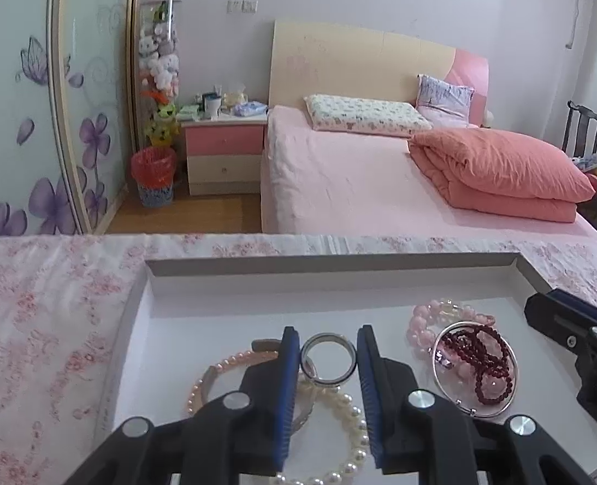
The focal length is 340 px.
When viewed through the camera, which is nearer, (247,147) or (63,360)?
(63,360)

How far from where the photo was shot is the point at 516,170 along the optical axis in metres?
0.98

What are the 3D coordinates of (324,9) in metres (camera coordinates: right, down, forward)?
(0.120, -1.411, 1.671)

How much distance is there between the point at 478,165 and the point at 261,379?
110.6 centimetres

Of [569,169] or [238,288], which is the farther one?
[569,169]

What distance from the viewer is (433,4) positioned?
5.432ft

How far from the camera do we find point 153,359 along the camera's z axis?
0.638 feet

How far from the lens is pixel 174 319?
0.22 meters

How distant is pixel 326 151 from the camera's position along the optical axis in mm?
1389

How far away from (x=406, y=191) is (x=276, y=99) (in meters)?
1.14

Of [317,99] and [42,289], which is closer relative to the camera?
[42,289]

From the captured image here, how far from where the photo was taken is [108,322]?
217 mm

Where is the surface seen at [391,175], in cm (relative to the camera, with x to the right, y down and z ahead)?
(35.9, -26.5, 125.3)

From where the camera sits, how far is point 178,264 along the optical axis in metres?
0.23

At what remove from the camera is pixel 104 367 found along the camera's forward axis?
185mm

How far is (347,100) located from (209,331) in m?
1.86

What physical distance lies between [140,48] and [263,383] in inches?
79.49

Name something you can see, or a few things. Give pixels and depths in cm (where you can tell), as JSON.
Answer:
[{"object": "dark red bead string", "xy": [485, 363]}, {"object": "silver ring", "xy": [328, 359]}, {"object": "pink bed", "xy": [384, 183], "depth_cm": 117.8}, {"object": "white pearl bracelet", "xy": [333, 477]}, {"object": "pink floral cloth", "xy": [3, 352]}, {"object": "nightstand", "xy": [221, 145], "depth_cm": 175.6}]
